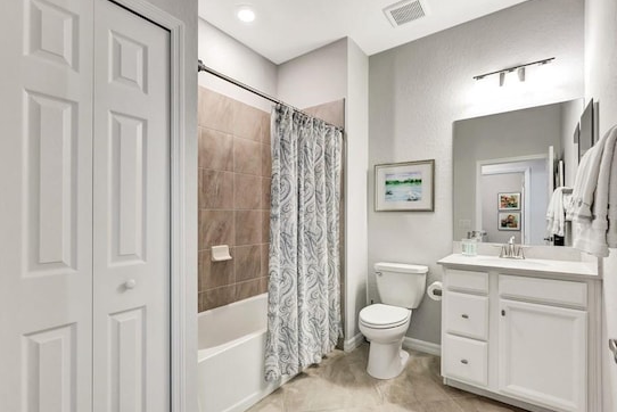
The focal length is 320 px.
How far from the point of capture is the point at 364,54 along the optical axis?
2972mm

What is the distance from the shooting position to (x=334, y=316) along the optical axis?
2.47 meters

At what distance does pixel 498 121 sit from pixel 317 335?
81.0 inches

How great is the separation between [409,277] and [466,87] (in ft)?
5.10

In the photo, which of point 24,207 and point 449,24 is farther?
point 449,24

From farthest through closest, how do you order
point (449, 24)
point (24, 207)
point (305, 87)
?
point (305, 87) > point (449, 24) > point (24, 207)

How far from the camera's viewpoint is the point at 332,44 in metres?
2.81

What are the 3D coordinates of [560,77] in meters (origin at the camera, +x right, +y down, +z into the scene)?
(1.69, -0.85, 2.16)

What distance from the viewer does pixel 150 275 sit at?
1.29 metres

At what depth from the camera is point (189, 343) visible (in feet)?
4.59

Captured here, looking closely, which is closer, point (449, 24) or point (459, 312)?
point (459, 312)

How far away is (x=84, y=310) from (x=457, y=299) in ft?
6.40

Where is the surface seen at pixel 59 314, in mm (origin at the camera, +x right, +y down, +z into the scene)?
(-828, 363, 1034)

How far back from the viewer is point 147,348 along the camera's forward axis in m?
1.26

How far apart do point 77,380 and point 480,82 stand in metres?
2.96

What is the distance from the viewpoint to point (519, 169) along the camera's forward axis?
226 centimetres

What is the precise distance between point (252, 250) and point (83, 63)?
1.89 meters

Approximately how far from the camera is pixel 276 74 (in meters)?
3.18

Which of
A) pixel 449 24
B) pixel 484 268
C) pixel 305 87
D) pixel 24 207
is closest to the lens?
pixel 24 207

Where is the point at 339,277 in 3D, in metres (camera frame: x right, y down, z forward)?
(0.26, 0.60, 2.64)

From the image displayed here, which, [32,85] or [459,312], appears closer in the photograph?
[32,85]

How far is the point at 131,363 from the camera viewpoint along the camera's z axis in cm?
122

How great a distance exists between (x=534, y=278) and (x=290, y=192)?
1.49 m
